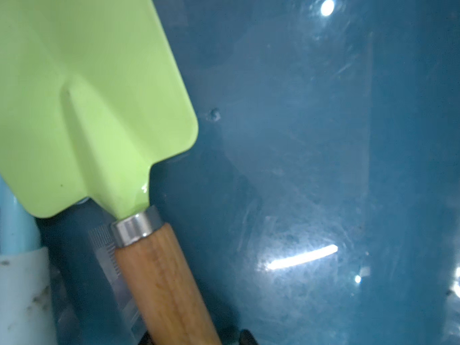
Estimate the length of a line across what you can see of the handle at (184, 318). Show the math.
Physical size ≈ 2.0 cm
Edges: (150, 334), (206, 309)
Size in the image = √((206 - 150)² + (334 - 309)²) = 61 px
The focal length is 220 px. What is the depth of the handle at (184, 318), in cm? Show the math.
Distance = focal length · physical size / size in the image = 220 · 2.0 / 61 = 7.2 cm
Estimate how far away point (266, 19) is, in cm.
7.5
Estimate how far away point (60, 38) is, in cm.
6.3
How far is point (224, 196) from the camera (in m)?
0.091
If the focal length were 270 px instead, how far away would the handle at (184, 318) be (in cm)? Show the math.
Distance = focal length · physical size / size in the image = 270 · 2.0 / 61 = 8.9 cm
